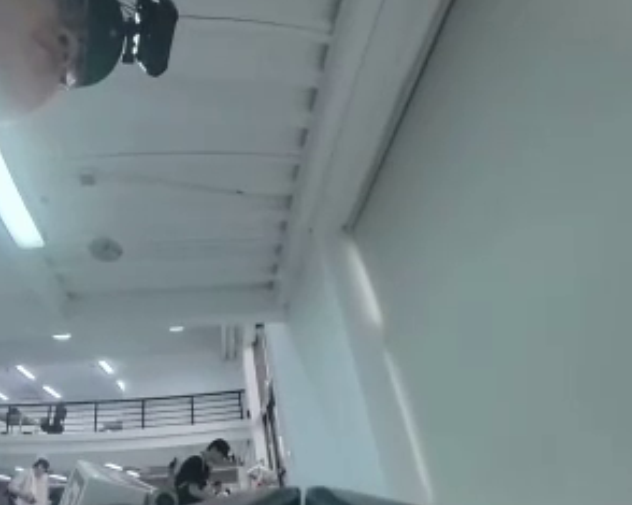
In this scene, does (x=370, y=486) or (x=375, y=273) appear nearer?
(x=370, y=486)

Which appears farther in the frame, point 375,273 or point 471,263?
point 375,273

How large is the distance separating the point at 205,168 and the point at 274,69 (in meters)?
0.694

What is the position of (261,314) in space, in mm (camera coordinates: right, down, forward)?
(-474, 530, 2738)

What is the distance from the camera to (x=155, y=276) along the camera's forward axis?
2.466 m

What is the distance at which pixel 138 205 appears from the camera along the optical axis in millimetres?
1956

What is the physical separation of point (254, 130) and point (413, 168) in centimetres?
91.3

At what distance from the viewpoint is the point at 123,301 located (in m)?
2.455

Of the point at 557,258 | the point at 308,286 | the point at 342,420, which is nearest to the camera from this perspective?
the point at 557,258

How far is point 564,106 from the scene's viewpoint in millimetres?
758

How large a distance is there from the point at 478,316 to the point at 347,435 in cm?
94.5

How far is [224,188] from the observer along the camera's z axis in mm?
2053

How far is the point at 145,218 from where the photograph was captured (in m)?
2.039

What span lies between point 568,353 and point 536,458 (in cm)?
32.7

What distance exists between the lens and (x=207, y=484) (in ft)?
7.260

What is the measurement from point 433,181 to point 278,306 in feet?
6.125

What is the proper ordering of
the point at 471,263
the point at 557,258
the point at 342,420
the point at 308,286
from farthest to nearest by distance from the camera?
the point at 308,286
the point at 342,420
the point at 471,263
the point at 557,258

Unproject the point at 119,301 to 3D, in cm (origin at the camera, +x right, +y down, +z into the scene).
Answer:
(-165.5, 36.1, 244.6)

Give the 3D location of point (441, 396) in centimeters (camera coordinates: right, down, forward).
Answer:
(50.6, 54.8, 115.2)

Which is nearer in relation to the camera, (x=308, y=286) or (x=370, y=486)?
(x=370, y=486)

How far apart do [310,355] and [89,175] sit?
71.42 inches

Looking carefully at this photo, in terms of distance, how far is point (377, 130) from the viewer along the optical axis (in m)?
1.612

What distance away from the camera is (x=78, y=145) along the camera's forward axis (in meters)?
1.556
